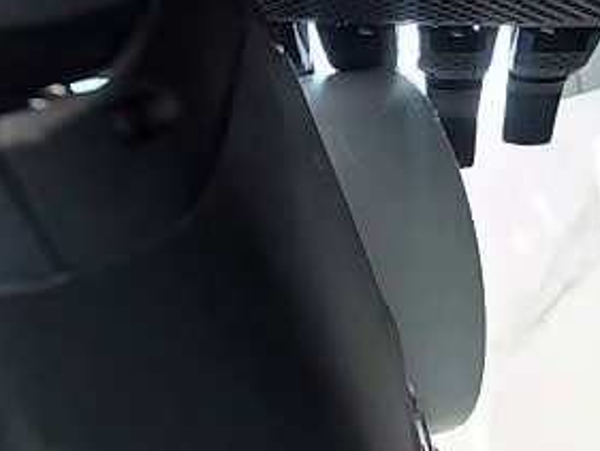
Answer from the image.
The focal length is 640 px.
From the camera, how far is the point at (x=376, y=88)?
A. 0.13 m B. 0.08 m
=> A
In terms of depth, which comes first from the camera: the point at (x=575, y=1) or the point at (x=440, y=417)?
A. the point at (x=440, y=417) B. the point at (x=575, y=1)
=> B
Looking at this photo, is the point at (x=415, y=11) farther from the camera than the point at (x=201, y=426)?
A. Yes B. No
=> A
Tell me the distance between the camera and the point at (x=186, y=206).
A. 0.06 m B. 0.09 m
=> A
is the point at (x=233, y=157) closer than 0.03 m to the camera
A. No B. Yes
=> A
How far is it from the point at (x=575, y=1) over to the point at (x=233, y=157)?
A. 0.12 m B. 0.06 m C. 0.23 m
=> B
